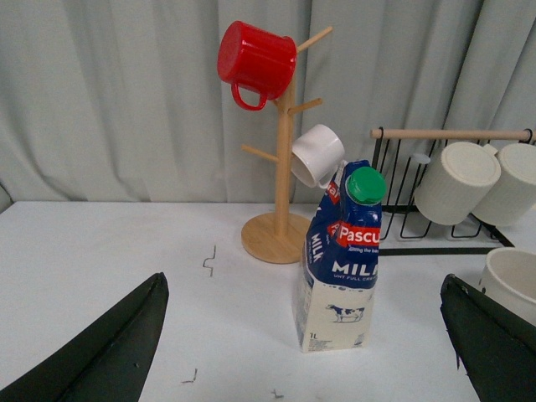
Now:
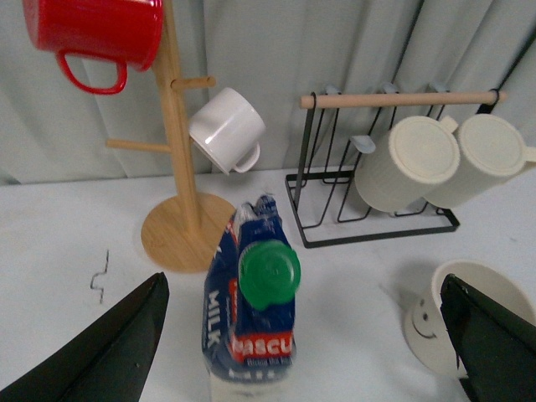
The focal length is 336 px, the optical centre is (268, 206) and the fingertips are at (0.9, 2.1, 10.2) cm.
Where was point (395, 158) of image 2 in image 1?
[447, 168]
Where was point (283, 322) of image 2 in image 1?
[374, 220]
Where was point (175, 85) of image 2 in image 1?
[290, 111]
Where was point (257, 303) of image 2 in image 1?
[361, 197]
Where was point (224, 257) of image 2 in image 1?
[323, 213]
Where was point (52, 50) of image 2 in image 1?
[232, 81]
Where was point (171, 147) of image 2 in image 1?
[279, 158]
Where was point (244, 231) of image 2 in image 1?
[347, 169]
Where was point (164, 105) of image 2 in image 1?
[280, 126]
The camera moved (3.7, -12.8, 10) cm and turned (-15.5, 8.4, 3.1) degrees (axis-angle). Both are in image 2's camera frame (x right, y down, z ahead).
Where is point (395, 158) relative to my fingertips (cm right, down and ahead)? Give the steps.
Same point in image 1: (447, 168)
Lens distortion: small
Corrected for the turn = (447, 168) rotated by (15.5, -8.4, -3.1) degrees = (393, 68)
Disparity in y = 68 - 158 = -90 px
Pixels from centre = 68 - 206 = -138 px
Depth = (focal length * move down - pixels from centre * move ahead) / disparity = (336 * (-12.8) - (-138) * 10) / (-90) = (-4300.8 - (-1380)) / (-90) = -2920.8 / (-90) = 32.5 cm
Right of the camera: about 12.4 cm
Down from the camera: about -4.6 cm
Offset = (right, down, depth) - fingertips = (12.4, -4.6, 32.5) - (0.9, 2.1, 10.2) = (11.5, -6.7, 22.3) cm
Between the fingers? no
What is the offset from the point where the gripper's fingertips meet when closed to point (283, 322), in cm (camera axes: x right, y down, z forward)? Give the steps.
Same point in image 1: (374, 220)
Lens distortion: small
Corrected for the turn = (374, 220) rotated by (15.5, -8.4, -3.1) degrees = (322, 124)
Disparity in y = 124 - 322 = -198 px
Pixels from centre = 124 - 206 = -82 px
Depth = (focal length * move down - pixels from centre * move ahead) / disparity = (336 * (-12.8) - (-82) * 10) / (-198) = (-4300.8 - (-820)) / (-198) = -3480.8 / (-198) = 17.6 cm
Right of the camera = (x - centre x) * depth / focal length = (283 - 268) * 17.6 / 336 = 0.8 cm
Down from the camera = (y - centre y) * depth / focal length = (322 - 206) * 17.6 / 336 = 6.1 cm
Offset = (right, down, depth) - fingertips = (0.8, 6.1, 17.6) - (0.9, 2.1, 10.2) = (-0.1, 4.0, 7.4) cm
Between the fingers? no
